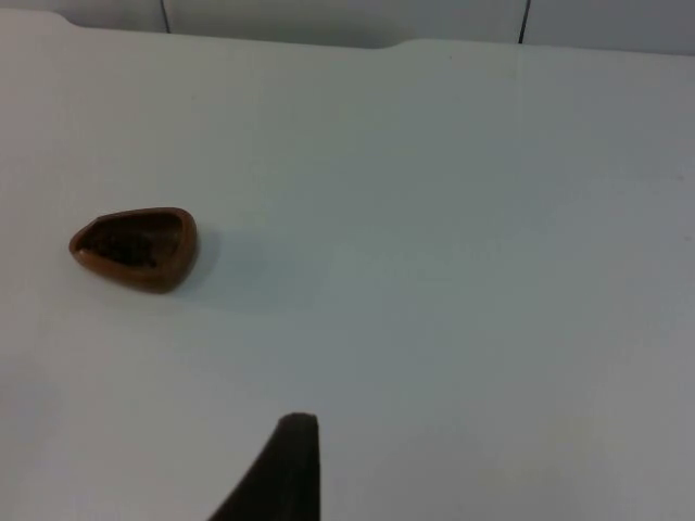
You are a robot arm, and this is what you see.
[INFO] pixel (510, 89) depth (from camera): 67.0cm.
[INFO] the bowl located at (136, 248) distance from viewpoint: 51.0cm.
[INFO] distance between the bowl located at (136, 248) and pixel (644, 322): 37.9cm.
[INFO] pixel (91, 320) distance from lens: 48.0cm.
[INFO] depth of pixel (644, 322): 47.5cm.
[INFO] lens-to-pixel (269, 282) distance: 50.4cm.
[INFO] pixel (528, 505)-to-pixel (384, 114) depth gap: 25.5cm.
